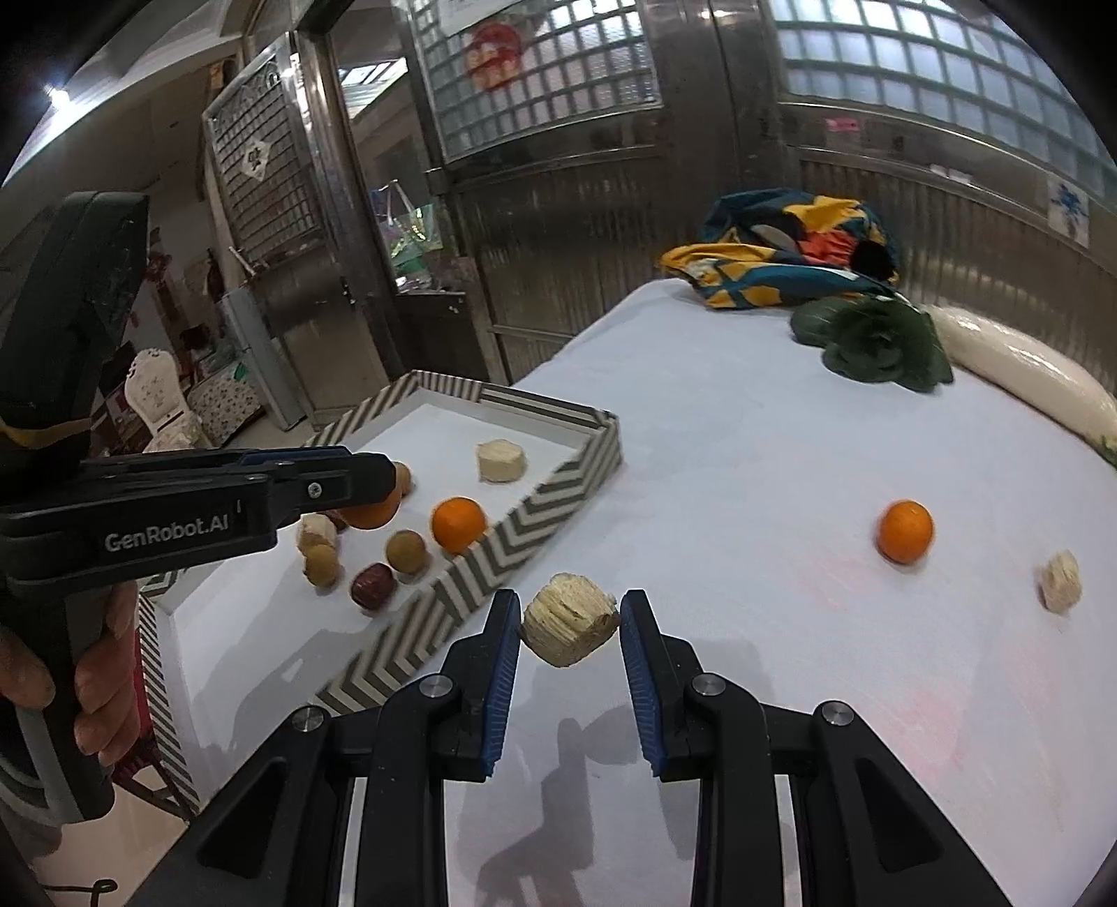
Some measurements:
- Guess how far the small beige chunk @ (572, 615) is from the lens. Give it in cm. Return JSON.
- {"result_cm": 10.8}
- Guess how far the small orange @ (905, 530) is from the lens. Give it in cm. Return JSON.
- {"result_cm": 16.6}
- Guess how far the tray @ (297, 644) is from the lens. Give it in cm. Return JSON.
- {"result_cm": 20.8}
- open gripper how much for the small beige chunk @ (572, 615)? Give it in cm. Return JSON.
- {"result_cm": 2.2}
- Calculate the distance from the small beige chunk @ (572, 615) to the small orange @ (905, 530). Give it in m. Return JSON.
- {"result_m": 0.181}
